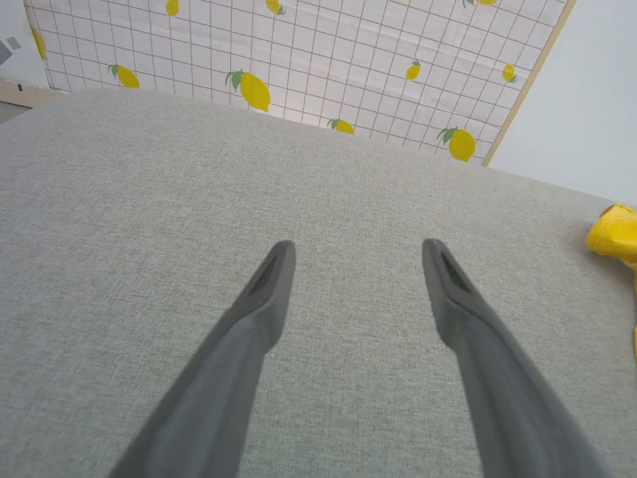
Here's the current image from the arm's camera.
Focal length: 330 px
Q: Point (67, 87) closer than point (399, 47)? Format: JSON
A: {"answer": false}
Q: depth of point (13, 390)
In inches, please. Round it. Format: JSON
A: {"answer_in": 6}
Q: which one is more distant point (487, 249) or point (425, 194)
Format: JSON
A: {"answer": "point (425, 194)"}
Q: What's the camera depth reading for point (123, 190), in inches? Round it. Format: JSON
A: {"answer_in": 9}
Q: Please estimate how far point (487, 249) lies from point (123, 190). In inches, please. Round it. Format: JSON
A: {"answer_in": 11}
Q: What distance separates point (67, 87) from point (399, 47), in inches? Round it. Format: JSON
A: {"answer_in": 35}
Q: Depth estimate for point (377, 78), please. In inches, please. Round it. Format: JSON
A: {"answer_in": 31}
